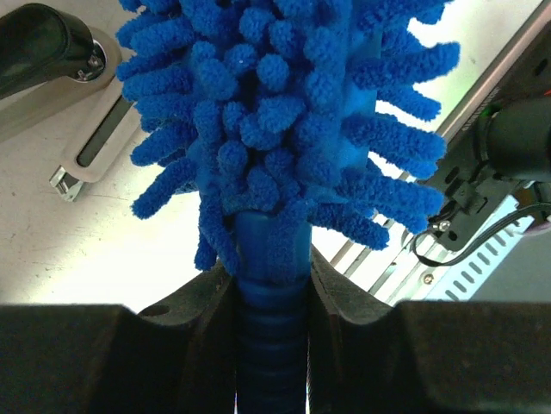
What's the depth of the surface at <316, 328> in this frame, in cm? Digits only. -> 9.1
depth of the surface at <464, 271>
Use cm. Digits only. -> 30.3
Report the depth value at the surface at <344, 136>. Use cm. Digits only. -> 9.2
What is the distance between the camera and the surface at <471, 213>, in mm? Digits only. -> 281
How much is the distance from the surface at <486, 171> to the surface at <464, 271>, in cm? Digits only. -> 9.1
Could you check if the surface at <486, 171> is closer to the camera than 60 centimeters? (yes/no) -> Yes.
